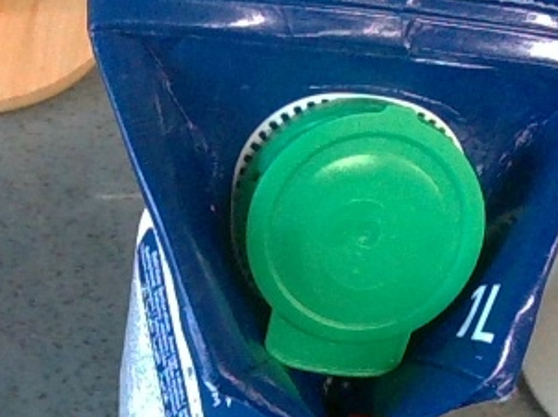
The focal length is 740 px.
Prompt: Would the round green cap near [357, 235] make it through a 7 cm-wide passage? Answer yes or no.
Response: yes

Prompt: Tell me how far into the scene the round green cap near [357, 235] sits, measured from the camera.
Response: 88 mm

